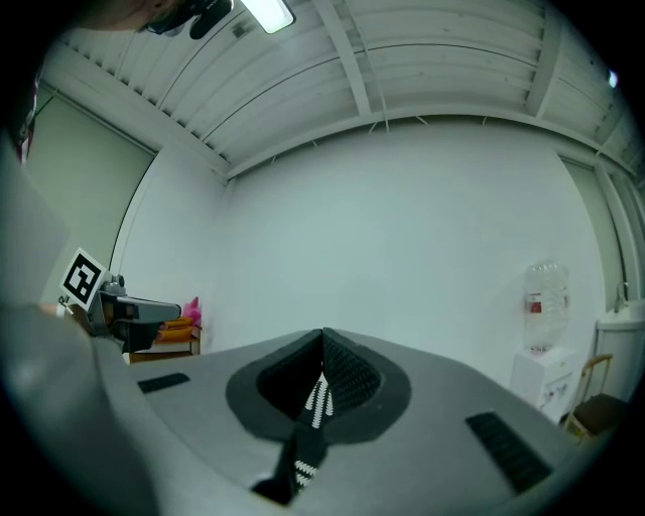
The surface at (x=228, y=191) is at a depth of 1.81 m.
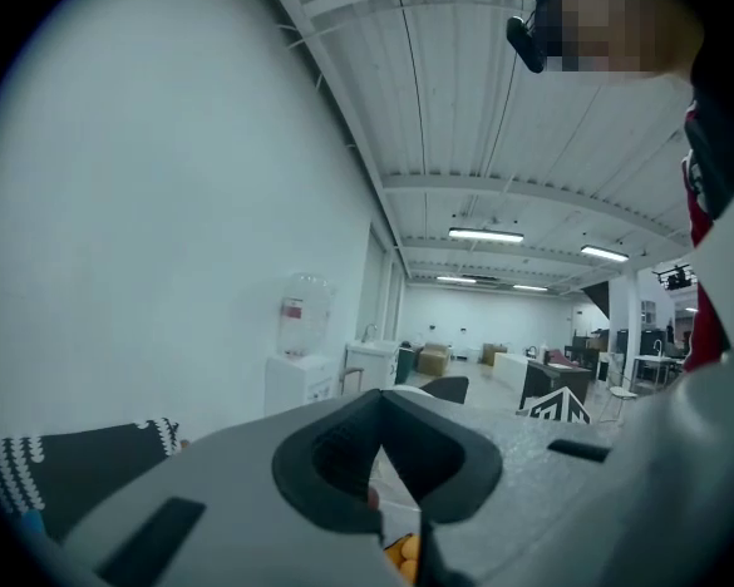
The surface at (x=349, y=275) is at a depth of 1.92 m.
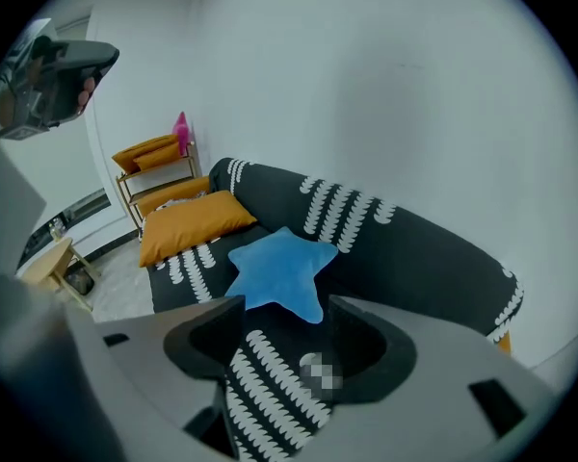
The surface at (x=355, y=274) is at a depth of 0.40 m.
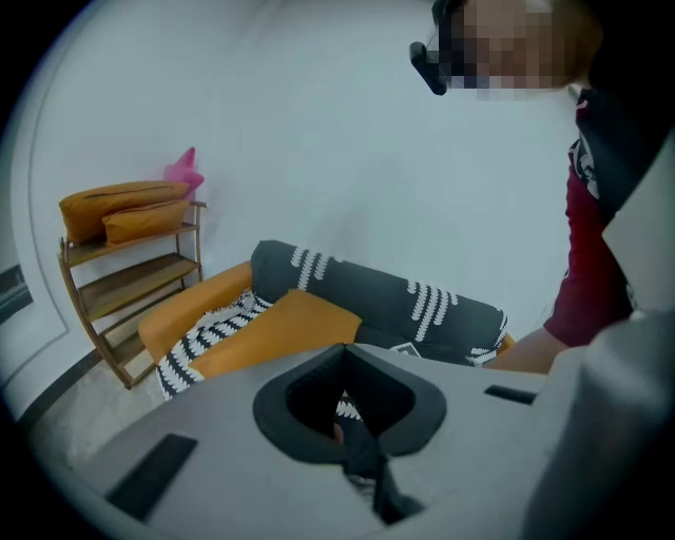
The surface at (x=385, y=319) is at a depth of 0.74 m.
